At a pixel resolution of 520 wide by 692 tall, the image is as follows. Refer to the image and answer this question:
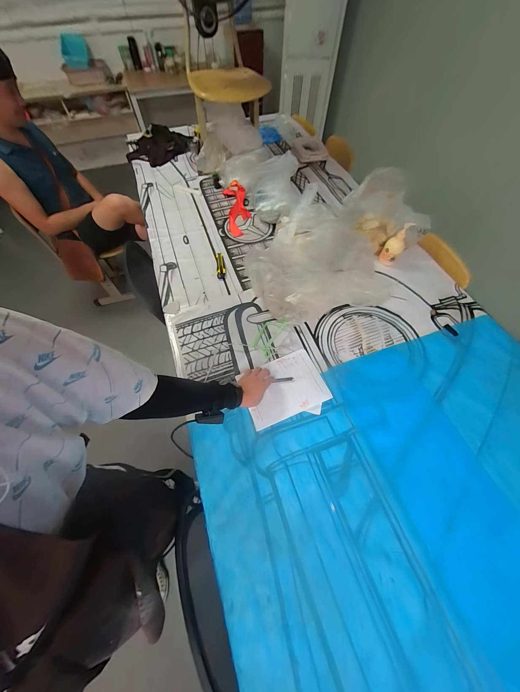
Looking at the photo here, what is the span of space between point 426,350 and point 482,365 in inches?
7.71

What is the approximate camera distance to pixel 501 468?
689mm

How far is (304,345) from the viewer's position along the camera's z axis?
870 mm

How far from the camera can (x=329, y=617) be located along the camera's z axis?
0.55 m

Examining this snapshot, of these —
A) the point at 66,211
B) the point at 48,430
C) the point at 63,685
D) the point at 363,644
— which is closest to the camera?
the point at 48,430

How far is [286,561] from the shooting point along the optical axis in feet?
1.89

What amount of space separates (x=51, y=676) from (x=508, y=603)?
3.009ft

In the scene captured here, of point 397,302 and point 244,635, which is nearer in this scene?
point 244,635

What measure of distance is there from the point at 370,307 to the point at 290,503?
0.75 meters

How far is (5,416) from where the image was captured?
203 mm

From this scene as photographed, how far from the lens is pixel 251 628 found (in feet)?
1.78

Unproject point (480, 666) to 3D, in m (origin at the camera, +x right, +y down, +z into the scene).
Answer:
(0.474, 0.690, 0.515)

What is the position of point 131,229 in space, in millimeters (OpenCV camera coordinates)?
(-821, -743, 1529)

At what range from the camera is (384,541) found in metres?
0.61

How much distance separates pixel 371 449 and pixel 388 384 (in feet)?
0.72

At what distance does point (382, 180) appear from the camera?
1.02m

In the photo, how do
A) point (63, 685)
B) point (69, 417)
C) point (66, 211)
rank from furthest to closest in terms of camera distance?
point (66, 211) → point (63, 685) → point (69, 417)

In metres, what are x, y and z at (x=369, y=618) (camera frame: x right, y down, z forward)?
(0.248, 0.618, 0.543)

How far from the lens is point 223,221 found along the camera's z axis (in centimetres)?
121.0

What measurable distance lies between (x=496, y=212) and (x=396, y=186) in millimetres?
1048

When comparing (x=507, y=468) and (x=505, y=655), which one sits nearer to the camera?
(x=505, y=655)

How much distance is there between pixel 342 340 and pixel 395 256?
1.576ft
